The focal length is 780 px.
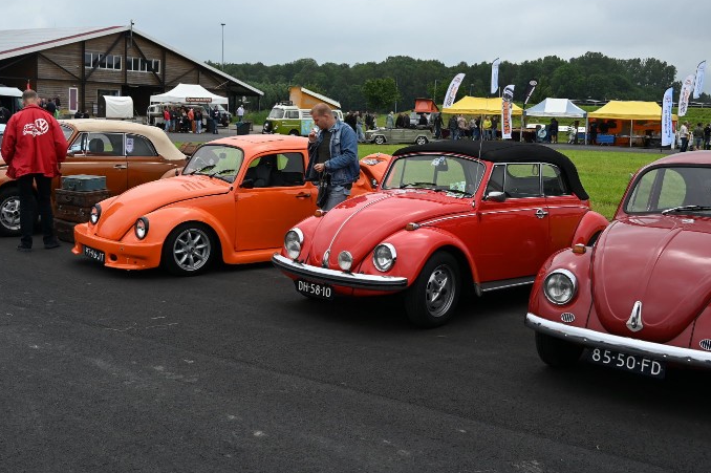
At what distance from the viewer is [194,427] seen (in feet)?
14.5

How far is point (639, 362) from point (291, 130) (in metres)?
39.7

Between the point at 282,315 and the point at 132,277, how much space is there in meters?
2.27

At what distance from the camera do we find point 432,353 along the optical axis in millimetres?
6094

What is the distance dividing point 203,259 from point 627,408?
509 cm

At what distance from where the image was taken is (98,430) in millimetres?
4341

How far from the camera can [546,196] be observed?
26.5 ft

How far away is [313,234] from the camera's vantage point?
23.8 feet

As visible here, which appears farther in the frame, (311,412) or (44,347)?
(44,347)

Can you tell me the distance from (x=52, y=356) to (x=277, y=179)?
4.19 meters

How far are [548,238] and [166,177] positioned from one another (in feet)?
15.2

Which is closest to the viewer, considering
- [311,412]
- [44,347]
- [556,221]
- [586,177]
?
[311,412]

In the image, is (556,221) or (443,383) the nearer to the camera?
(443,383)

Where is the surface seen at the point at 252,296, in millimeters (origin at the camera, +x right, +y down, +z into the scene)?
(-1028, 590, 7781)

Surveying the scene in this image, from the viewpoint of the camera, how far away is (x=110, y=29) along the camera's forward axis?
161 feet

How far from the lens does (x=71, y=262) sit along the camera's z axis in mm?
9095

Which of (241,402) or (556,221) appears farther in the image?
(556,221)

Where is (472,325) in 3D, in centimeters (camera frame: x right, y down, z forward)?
(103, 78, 701)

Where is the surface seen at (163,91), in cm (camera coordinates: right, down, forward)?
(-1353, -1017, 5405)

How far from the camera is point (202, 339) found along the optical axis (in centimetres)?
621

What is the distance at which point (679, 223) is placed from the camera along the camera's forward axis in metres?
5.82

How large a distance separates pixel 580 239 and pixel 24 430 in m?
4.69

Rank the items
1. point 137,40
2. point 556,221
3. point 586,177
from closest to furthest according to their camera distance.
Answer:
point 556,221 → point 586,177 → point 137,40
